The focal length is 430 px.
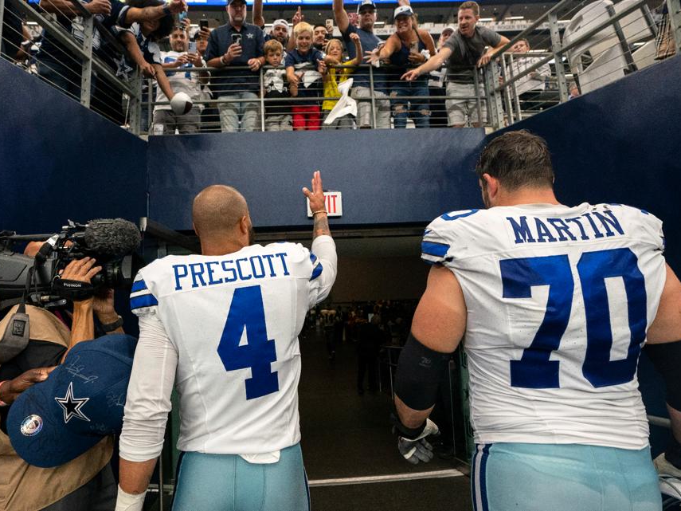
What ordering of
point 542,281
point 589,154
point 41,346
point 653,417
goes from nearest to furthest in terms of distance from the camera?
point 542,281, point 41,346, point 653,417, point 589,154

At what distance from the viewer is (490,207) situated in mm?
1636

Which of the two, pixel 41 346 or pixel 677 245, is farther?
pixel 677 245

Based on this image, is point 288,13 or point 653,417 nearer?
point 653,417

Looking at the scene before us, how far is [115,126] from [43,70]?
0.70m

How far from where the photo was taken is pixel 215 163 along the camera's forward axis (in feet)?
15.8

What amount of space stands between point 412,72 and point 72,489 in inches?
198

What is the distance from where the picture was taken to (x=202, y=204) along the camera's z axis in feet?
5.51

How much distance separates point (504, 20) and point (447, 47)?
16669 millimetres

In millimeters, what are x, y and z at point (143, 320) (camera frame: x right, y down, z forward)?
(-713, 233, 1506)

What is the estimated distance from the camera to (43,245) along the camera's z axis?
1.76 metres

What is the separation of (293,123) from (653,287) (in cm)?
466

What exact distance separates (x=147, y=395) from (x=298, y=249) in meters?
0.75

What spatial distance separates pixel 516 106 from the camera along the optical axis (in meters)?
5.14

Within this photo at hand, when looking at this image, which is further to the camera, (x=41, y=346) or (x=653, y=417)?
(x=653, y=417)

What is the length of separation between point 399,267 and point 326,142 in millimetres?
6905

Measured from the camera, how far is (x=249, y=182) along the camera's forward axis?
15.9 feet

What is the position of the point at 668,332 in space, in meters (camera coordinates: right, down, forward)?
(1.11, 0.26, 1.57)

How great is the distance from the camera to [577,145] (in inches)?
159

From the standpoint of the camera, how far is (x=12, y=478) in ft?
5.34

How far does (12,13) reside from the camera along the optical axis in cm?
291

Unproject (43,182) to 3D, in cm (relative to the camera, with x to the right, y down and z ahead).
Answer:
(-212, -52, 291)

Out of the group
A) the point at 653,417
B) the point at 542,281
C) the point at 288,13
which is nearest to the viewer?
the point at 542,281
